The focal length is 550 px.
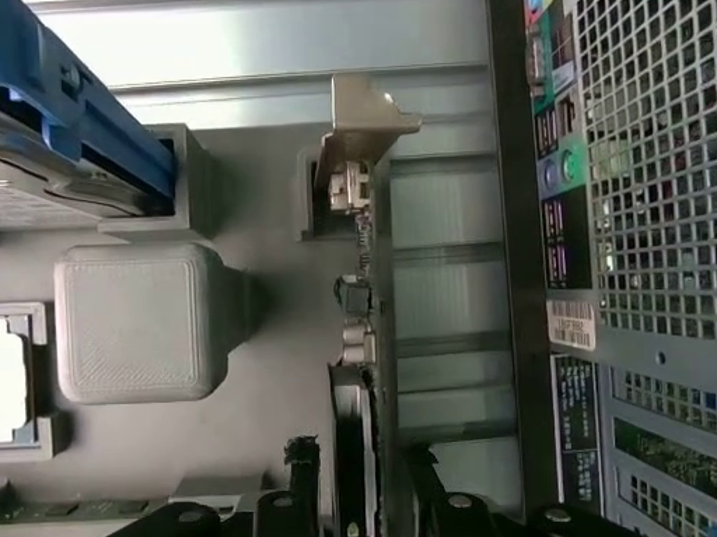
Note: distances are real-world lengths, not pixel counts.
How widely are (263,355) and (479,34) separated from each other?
169 millimetres

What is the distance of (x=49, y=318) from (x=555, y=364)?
213 millimetres

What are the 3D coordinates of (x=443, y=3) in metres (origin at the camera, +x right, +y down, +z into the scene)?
(0.037, -0.116, 0.248)

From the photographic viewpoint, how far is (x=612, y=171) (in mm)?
181

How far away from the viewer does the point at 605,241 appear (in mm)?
187

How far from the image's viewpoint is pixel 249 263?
236mm

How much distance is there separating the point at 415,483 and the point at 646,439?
11.7 cm

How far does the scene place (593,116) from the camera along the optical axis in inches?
7.46

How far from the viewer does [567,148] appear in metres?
0.208

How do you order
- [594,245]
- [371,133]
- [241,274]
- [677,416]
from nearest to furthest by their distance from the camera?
[371,133], [677,416], [594,245], [241,274]

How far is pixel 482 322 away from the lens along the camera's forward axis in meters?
0.245

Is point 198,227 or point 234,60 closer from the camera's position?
point 198,227

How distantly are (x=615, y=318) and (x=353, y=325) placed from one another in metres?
0.089

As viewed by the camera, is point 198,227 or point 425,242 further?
point 425,242

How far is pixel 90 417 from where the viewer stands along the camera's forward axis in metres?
0.228

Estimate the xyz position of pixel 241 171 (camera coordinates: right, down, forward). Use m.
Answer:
(-0.050, -0.042, 0.238)

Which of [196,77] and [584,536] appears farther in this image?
[196,77]

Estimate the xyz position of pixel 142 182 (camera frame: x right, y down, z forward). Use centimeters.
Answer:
(-6.6, -2.6, 16.5)

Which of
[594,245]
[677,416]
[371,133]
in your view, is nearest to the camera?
[371,133]

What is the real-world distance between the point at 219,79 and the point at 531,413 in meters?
0.197

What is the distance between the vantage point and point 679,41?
14.6cm

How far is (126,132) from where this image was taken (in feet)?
0.478

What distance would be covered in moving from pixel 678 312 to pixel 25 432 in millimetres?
237
